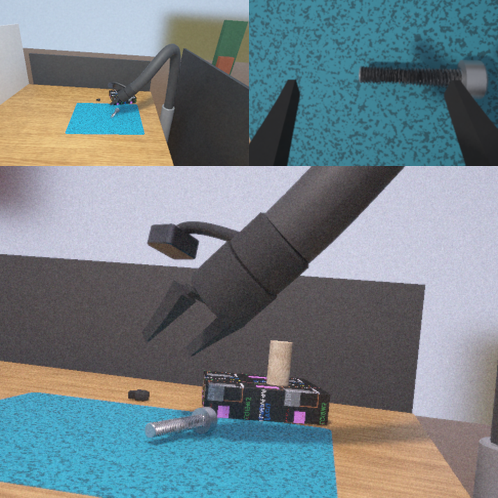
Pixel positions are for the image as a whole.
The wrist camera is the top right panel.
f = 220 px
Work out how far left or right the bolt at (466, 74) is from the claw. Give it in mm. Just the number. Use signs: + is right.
+76

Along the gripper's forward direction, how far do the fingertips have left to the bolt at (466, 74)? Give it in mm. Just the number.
43

